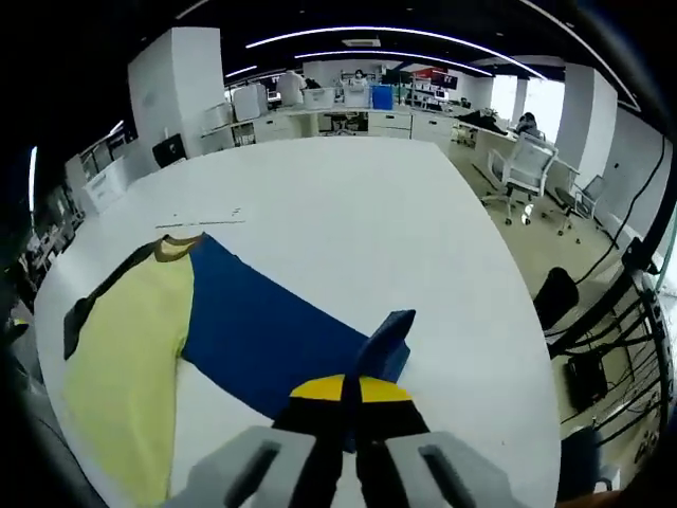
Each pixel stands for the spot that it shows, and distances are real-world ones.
A straight line from the spot at (242, 351) to the spot at (240, 129) would be 3.898 metres long.
The spot at (353, 461) lies at a distance from the spot at (188, 169) of about 1.039 metres.
Relative to the camera, the spot at (240, 129) is deeper than the spot at (353, 461) by 2.666 metres.
Comparing the spot at (481, 247) with the spot at (242, 351), the object at greater depth is the spot at (481, 247).
